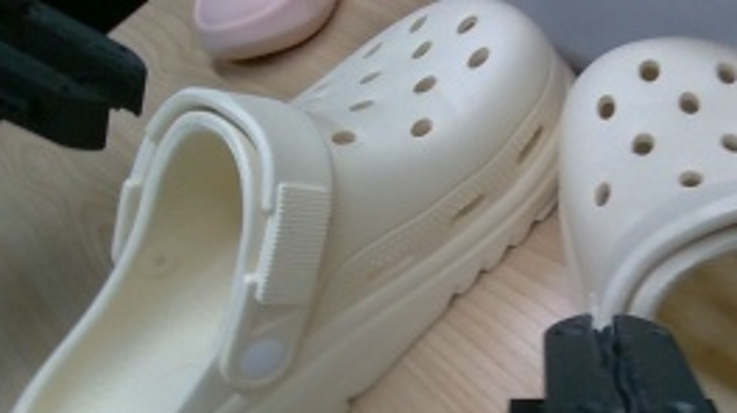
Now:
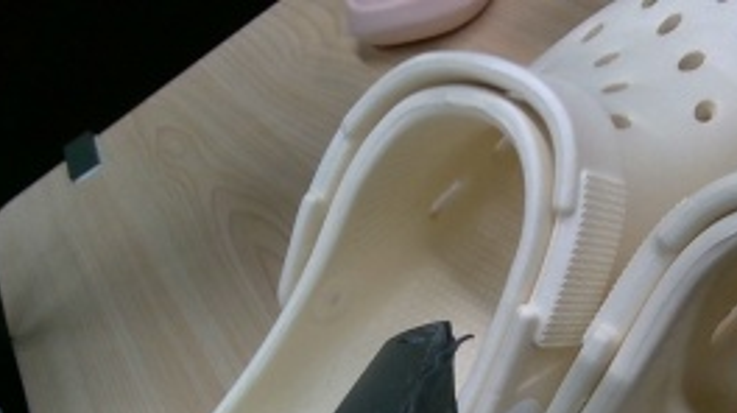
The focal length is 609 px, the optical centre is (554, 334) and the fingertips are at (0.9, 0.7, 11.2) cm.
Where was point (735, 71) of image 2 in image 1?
[454, 95]
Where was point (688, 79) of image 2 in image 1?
[417, 100]
